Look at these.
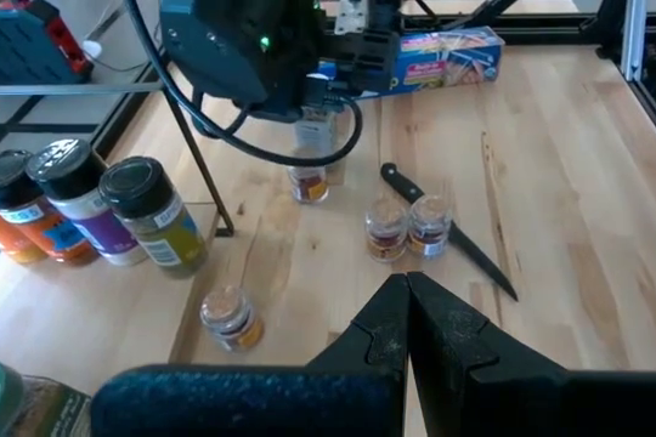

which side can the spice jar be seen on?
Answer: left
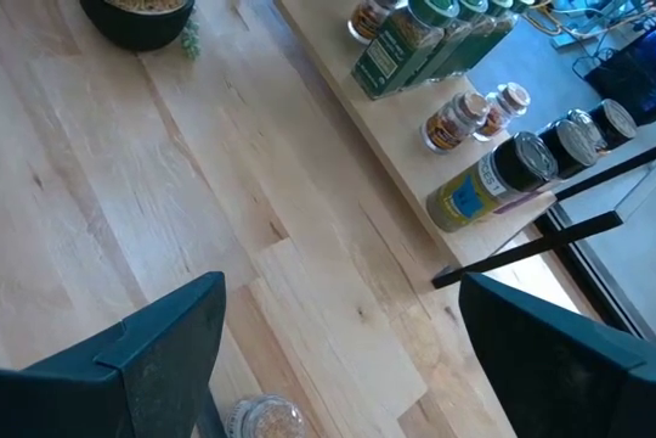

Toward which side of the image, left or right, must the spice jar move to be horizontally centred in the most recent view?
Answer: left
